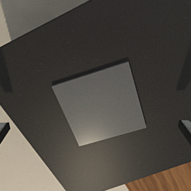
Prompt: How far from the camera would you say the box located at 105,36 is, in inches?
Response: 4.6 inches

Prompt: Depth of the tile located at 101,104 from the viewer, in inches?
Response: 5.3 inches

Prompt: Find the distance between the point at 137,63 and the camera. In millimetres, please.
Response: 125 millimetres

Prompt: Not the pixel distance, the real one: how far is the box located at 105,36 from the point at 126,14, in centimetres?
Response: 1.8 centimetres

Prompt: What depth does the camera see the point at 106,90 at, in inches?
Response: 5.2 inches

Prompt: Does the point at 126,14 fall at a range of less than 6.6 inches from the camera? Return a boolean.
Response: true

